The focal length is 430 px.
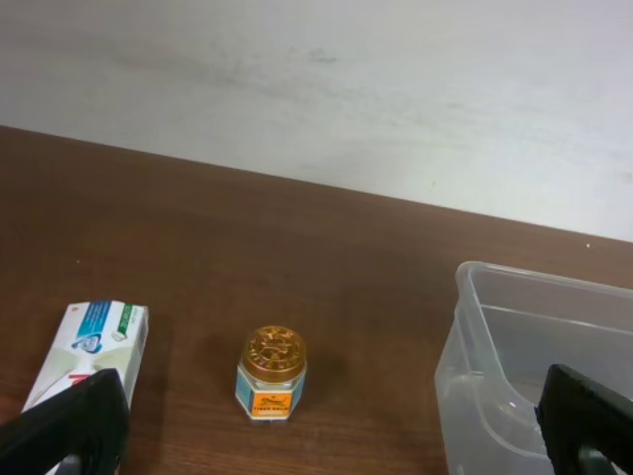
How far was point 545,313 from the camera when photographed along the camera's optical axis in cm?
30.0

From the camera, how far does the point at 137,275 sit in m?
0.388

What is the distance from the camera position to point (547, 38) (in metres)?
0.509

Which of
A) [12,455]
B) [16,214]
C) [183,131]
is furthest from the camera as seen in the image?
[183,131]

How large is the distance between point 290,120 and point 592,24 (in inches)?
15.44

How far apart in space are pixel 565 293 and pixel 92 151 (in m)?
0.593

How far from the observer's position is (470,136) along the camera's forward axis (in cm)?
57.4

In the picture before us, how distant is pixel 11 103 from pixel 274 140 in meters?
0.367

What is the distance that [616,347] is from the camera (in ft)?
1.008

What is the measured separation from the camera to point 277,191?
22.86 inches

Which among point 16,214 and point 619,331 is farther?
point 16,214

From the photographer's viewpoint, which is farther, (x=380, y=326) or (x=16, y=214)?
(x=16, y=214)

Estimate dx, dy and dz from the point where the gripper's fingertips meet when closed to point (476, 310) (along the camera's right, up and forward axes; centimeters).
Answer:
(9.1, -0.9, 15.4)

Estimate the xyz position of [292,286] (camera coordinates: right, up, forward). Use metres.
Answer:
(-0.022, -0.047, 0.406)

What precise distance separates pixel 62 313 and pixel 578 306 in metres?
0.382

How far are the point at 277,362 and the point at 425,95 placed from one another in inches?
16.90

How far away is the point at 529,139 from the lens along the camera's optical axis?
1.866ft

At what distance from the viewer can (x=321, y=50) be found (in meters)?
0.540

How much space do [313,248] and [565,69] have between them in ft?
1.292

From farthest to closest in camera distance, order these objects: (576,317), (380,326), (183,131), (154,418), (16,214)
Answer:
1. (183,131)
2. (16,214)
3. (380,326)
4. (576,317)
5. (154,418)

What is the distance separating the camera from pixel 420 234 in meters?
0.542

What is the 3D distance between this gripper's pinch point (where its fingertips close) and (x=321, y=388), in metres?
0.223

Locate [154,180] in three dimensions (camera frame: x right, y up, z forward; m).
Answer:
(-0.204, 0.073, 0.554)

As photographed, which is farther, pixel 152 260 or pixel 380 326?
pixel 152 260

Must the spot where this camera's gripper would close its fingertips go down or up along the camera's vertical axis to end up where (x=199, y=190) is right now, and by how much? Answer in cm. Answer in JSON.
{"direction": "up", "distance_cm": 9.3}

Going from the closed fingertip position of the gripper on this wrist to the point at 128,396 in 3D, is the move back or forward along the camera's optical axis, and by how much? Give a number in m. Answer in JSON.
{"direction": "forward", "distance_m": 0.168}

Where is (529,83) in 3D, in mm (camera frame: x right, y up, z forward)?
(274, 198, 535)
